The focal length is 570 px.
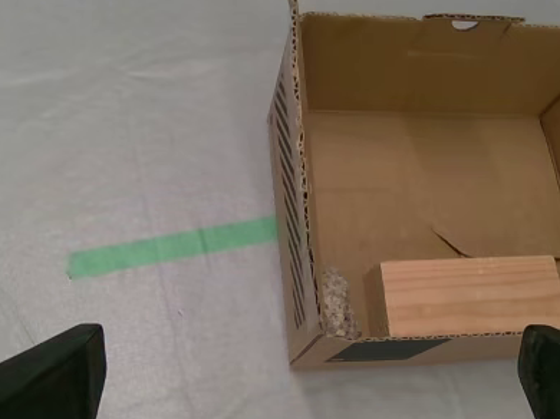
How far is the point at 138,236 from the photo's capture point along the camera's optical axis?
1.224 ft

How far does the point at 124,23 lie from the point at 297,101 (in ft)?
0.78

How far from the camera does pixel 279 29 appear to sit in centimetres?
46.5

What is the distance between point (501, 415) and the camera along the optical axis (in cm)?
35.9

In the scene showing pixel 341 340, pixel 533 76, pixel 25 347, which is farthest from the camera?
pixel 533 76

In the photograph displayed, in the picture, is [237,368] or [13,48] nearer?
[237,368]

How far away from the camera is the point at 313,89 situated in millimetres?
406

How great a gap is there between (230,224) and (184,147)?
0.224 ft

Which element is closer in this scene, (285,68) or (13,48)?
(285,68)

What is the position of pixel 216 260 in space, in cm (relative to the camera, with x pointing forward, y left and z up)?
(37.4, 4.3, -3.4)

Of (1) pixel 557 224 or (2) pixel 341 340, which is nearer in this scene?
(2) pixel 341 340

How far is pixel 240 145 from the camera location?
415mm

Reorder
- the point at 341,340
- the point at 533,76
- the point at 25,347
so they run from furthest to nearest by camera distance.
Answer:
the point at 533,76
the point at 25,347
the point at 341,340

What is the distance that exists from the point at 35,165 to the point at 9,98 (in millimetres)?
59

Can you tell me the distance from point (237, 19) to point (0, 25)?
0.18 meters

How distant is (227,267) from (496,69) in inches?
9.00

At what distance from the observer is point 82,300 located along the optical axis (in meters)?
0.35

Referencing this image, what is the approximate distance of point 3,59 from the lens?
417 mm

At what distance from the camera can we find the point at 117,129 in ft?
1.33

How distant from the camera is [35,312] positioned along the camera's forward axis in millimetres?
342

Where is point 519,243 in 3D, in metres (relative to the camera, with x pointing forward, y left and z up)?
(0.412, -0.172, -0.025)

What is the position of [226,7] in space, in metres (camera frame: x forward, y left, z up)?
(0.468, 0.044, 0.162)

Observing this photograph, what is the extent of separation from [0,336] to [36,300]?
30 millimetres
